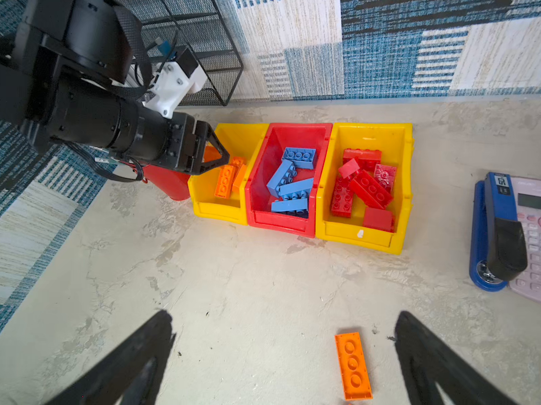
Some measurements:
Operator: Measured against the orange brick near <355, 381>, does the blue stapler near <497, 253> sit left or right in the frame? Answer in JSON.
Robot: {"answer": "right"}
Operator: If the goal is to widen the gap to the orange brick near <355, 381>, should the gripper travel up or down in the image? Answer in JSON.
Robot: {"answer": "up"}
